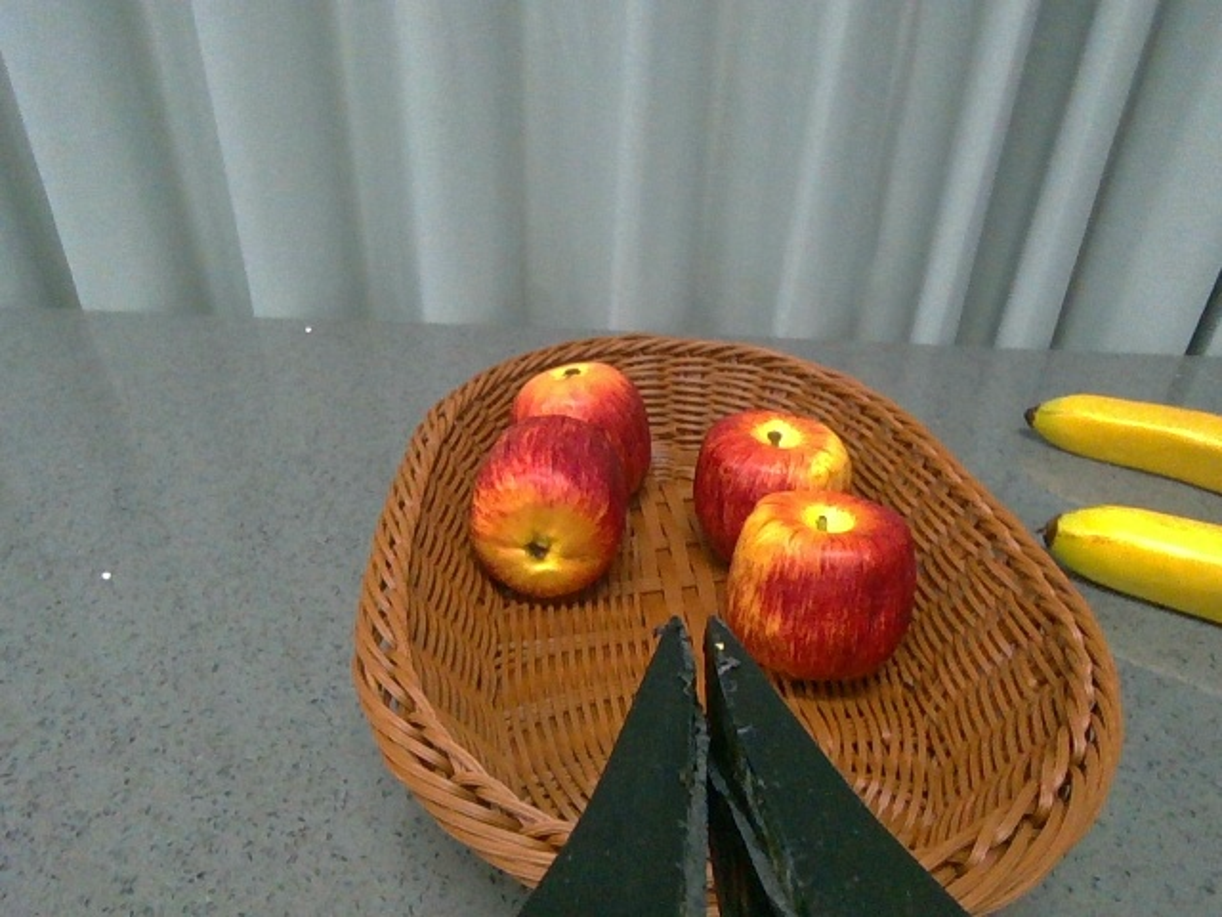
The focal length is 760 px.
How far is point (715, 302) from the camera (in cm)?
67.1
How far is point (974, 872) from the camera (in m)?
0.167
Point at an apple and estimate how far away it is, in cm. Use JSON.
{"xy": [821, 581], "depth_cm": 25.5}
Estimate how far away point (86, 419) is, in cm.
48.4
